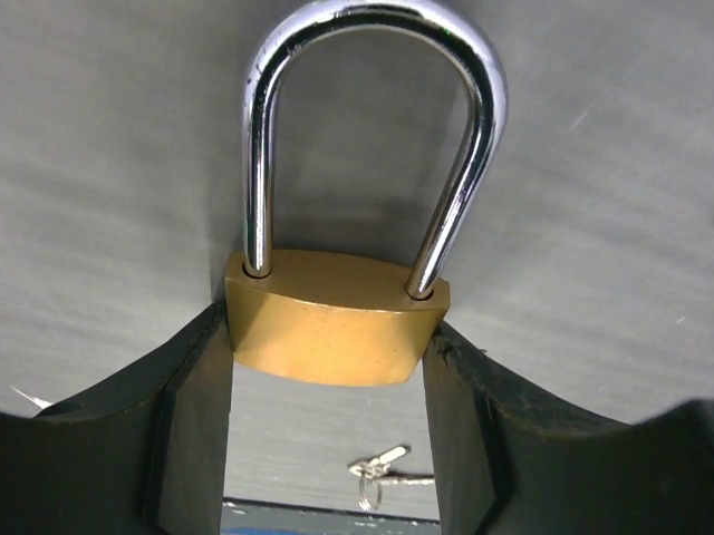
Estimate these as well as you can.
I want to know how far the held padlock at (334, 331) is from the camera. Give it in cm. No need to be exact.
=> 12 cm
Find the chrome shackle. Give the pixel, then the depth in cm.
=> (376, 99), 10 cm
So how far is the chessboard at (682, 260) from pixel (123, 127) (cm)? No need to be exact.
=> Not in frame
Pixel (15, 194) nearer to the lens than pixel (619, 337)? True or false?
=> True
